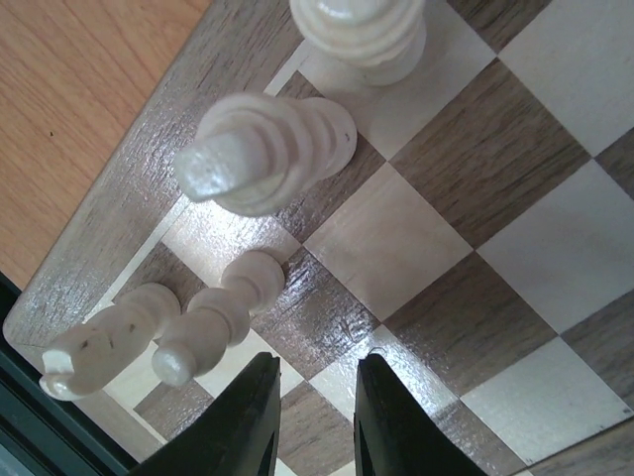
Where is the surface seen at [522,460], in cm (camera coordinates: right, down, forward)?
(5.7, 6.2, 10.7)

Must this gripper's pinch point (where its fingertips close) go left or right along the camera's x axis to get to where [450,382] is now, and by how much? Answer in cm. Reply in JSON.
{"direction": "right", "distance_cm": 3.5}

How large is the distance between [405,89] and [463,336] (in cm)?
6.3

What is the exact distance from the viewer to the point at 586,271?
0.088 m

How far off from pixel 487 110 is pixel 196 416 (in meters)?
0.127

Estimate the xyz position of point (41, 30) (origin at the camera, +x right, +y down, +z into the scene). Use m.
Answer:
(-0.091, -0.068, 0.127)

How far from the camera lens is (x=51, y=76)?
0.132 meters

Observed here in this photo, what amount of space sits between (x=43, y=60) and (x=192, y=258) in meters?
0.089

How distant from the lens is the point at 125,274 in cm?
11.9

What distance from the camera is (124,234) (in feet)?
0.377

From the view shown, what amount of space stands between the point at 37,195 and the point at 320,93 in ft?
0.411

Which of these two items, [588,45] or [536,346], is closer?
[588,45]

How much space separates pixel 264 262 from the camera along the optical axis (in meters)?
0.102

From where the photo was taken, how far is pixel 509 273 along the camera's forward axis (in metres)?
0.092

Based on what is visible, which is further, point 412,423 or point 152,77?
point 152,77

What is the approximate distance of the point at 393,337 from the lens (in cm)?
10.5

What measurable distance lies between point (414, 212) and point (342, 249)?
0.067 feet

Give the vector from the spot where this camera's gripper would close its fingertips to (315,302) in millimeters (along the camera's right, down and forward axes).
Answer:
(-2, -16, 11)

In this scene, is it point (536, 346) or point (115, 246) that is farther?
point (115, 246)

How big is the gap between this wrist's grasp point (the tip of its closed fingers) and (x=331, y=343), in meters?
0.015

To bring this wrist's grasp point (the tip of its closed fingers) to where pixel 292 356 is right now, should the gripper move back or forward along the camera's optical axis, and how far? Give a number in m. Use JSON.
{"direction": "forward", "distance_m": 0.019}

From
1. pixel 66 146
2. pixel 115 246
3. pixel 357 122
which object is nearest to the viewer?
pixel 357 122

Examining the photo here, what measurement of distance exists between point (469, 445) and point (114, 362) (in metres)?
0.098

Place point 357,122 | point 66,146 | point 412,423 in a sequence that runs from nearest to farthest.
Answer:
point 412,423, point 357,122, point 66,146

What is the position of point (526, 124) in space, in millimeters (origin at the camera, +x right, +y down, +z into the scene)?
(44, -24, 82)

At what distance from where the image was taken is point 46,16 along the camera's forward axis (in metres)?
0.125

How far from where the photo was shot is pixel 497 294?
0.309 ft
